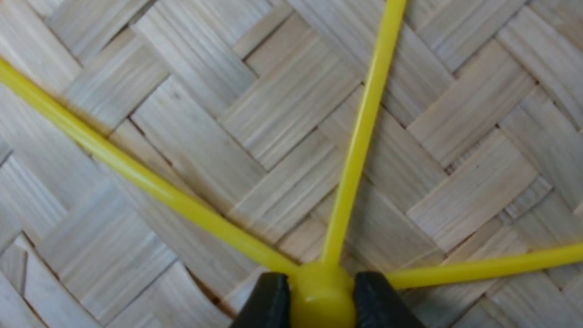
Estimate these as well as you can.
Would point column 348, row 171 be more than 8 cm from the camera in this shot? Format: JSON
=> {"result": true}
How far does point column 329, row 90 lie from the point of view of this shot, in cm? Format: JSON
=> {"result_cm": 13.0}
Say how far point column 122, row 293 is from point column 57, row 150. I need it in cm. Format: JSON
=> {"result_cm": 4.0}
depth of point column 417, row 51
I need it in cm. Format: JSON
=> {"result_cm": 12.8}
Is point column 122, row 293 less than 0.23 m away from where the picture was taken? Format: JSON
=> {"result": true}
